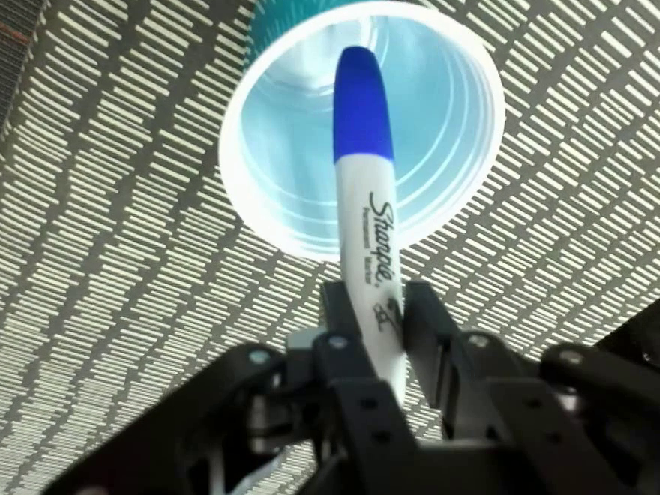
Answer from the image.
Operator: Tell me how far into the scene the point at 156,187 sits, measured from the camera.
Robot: 315 mm
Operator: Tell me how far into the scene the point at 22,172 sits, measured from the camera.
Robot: 292 mm
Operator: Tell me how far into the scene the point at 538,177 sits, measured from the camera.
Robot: 359 mm
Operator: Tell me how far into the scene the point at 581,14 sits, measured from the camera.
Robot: 298 mm
